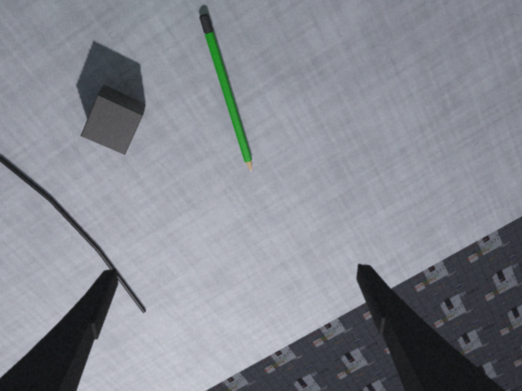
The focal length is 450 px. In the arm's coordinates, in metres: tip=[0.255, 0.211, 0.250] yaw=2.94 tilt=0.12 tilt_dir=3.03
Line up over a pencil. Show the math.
Pencil: at (226, 88)
Spot straight below the gripper: (198, 103)
Offset right in the image: about 0.022 m
Offset up in the image: about 0.013 m
Image right, in the arm's axes = (cos(yaw), sin(yaw)) = (cos(2.94), sin(2.94)) = (-0.980, 0.200)
Image up, in the arm's axes = (-sin(yaw), cos(yaw)) = (-0.200, -0.980)
Move = offset right * image right + offset up * image up = 0.022 * (-0.980, 0.200) + 0.013 * (-0.200, -0.980) = (-0.024, -0.008) m
Goal = tip + move = (0.255, 0.211) + (-0.024, -0.008) = (0.231, 0.203) m
Distance to move = sqrt((-0.024)^2 + (-0.008)^2) = 0.025 m
Lined up before the move (within 0.02 m)? 0.025 >= 0.02, so no
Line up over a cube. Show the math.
Cube: at (113, 119)
Spot straight below the gripper: (198, 103)
Offset right in the image: about -0.063 m
Offset up in the image: about -0.001 m
Image right, in the arm's axes = (cos(yaw), sin(yaw)) = (cos(2.94), sin(2.94)) = (-0.980, 0.200)
Image up, in the arm's axes = (-sin(yaw), cos(yaw)) = (-0.200, -0.980)
Move = offset right * image right + offset up * image up = -0.063 * (-0.980, 0.200) + (-0.001) * (-0.200, -0.980) = (0.062, -0.012) m
Goal = tip + move = (0.255, 0.211) + (0.062, -0.012) = (0.317, 0.199) m
Distance to move = sqrt(0.062^2 + (-0.012)^2) = 0.063 m
Lined up before the move (within 0.02 m)? 0.063 >= 0.02, so no
